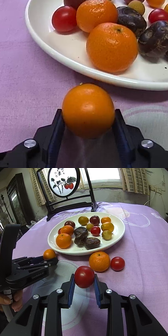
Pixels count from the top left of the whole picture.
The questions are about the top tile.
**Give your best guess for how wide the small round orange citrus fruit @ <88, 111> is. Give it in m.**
about 0.035m

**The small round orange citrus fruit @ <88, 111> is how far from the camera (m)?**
about 0.097m

